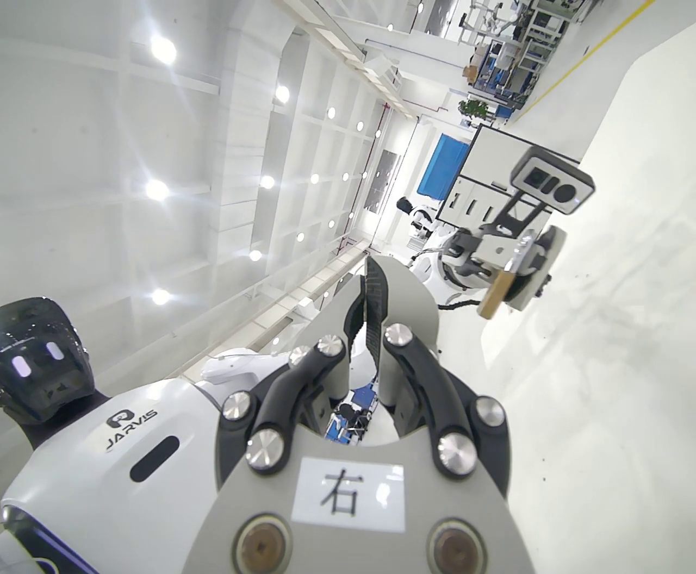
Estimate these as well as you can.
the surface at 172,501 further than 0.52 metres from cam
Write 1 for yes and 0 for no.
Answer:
0
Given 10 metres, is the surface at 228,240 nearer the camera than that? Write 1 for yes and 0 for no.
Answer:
1
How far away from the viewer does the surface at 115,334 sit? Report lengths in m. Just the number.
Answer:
4.01
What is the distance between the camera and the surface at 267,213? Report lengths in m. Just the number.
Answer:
5.18
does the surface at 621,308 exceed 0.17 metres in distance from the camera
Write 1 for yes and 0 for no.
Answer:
1
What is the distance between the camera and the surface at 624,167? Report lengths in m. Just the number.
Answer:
0.31
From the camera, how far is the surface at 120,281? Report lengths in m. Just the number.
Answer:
3.69
